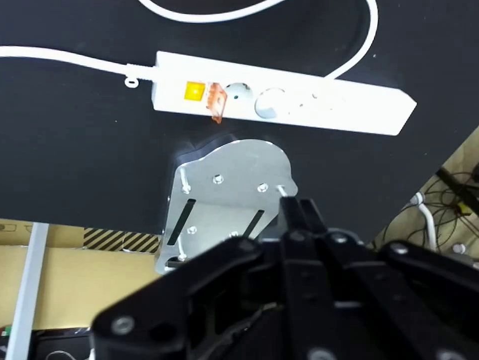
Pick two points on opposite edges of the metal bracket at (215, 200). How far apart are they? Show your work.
Real size: about 18.8 cm
Edge pixels: (166, 219), (291, 171)
Apparent size = sqrt((291 - 166)^2 + (219 - 171)^2) = 134 px
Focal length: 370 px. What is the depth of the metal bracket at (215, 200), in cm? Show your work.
Distance = focal length * real size / apparent size = 370 * 18.8 / 134 = 51.9 cm
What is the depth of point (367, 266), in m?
0.10
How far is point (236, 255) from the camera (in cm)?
11.4
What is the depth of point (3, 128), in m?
0.39
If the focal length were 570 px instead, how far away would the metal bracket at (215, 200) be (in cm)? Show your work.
Distance = focal length * real size / apparent size = 570 * 18.8 / 134 = 80.0 cm
